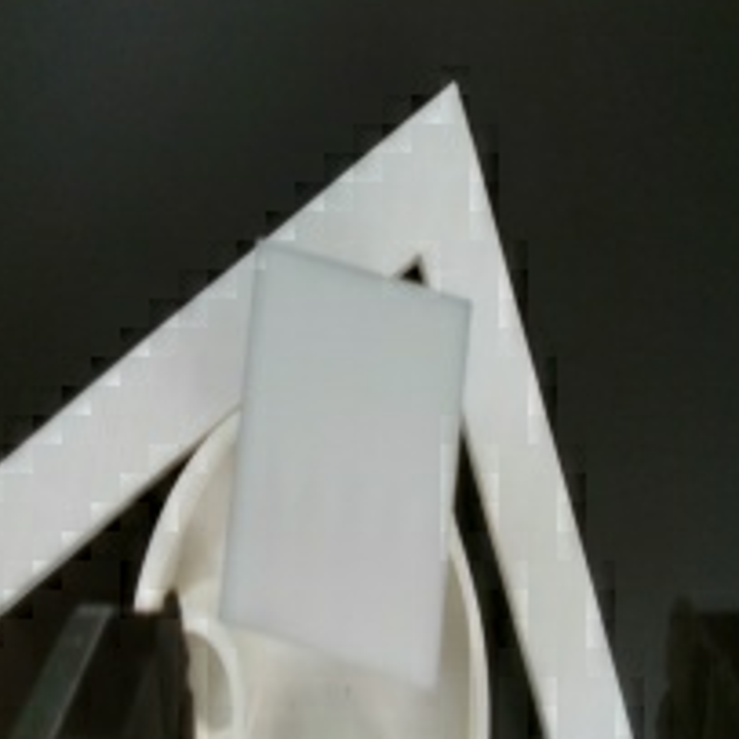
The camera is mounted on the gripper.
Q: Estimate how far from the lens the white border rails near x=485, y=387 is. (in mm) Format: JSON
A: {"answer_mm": 155}
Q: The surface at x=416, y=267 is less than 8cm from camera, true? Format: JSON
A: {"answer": false}
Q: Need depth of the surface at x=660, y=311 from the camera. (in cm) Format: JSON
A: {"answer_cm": 18.1}
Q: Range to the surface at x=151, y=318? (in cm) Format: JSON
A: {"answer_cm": 18.9}
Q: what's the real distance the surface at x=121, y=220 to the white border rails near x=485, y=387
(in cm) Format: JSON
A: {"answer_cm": 12.0}
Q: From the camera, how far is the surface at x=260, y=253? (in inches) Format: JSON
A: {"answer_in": 3.5}
